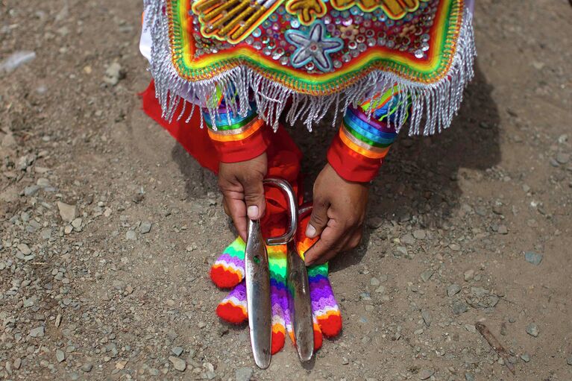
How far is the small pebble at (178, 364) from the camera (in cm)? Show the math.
Endpoints: (168, 358), (186, 367)
Physical span ~ 2.8 cm
Apparent span = sqrt((186 - 168)**2 + (367 - 358)**2) = 20 px
Focal length ~ 1480 px
Depth = focal length * physical span / apparent span = 1480 * 2.8 / 20 = 207.2 cm
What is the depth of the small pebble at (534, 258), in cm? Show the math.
Endpoints: (524, 255), (541, 260)
Physical span ~ 2.8 cm
Apparent span = sqrt((541 - 524)**2 + (260 - 255)**2) = 18 px
Depth = focal length * physical span / apparent span = 1480 * 2.8 / 18 = 230.2 cm
